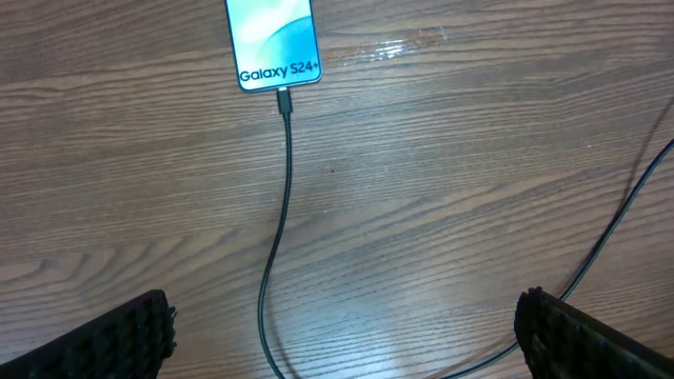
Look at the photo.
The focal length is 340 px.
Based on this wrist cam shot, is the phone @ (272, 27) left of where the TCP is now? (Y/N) Y
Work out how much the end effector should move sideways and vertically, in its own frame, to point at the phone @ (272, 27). left 5.7 cm, then up 6.8 cm
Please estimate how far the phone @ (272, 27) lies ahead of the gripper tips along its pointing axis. 26.0 cm
